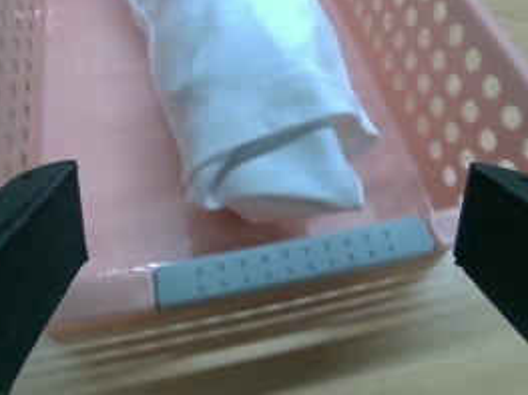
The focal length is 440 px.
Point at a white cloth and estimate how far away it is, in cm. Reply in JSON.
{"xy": [270, 123], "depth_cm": 16.0}
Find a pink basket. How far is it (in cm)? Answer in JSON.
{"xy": [45, 95], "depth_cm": 25.0}
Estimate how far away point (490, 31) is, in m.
0.17
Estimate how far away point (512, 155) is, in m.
0.17
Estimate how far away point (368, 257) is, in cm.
12.0
